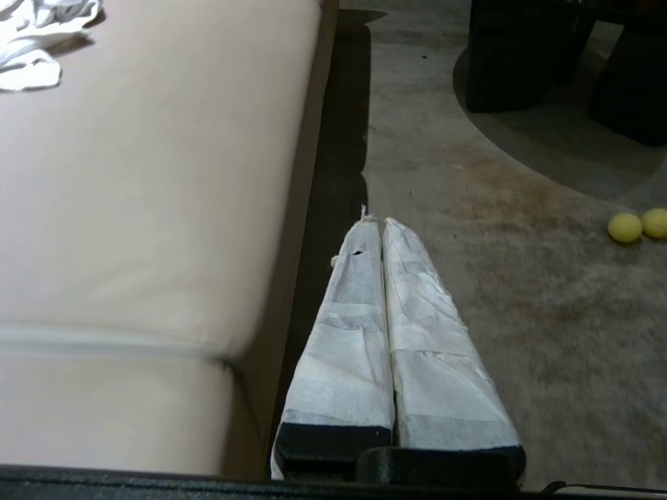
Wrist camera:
<question>Does pixel (595,173) appear closer to the camera than pixel (663,379) in this picture? Yes or no?</question>
<answer>no</answer>
<question>So how far away from us is pixel (622,154) in this picture? Give it in cm. Reply in plain English.</question>
<answer>About 124.4 cm from the camera.</answer>
<question>So which is further, pixel (212,93) or pixel (619,252)? Reply in plain English.</question>
<answer>Pixel (619,252), by depth.</answer>
